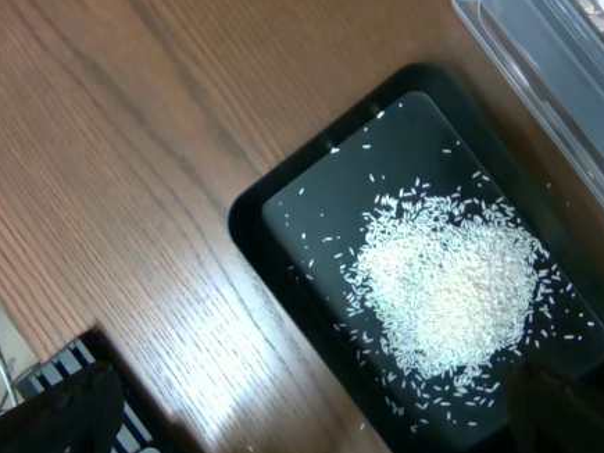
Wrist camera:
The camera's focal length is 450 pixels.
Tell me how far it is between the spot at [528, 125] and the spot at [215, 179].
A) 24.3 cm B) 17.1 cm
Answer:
A
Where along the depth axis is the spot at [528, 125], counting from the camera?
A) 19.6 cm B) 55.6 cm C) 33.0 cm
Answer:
C
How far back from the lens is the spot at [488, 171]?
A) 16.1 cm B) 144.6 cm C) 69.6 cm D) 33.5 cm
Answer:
D
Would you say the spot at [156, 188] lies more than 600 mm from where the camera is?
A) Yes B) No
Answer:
B
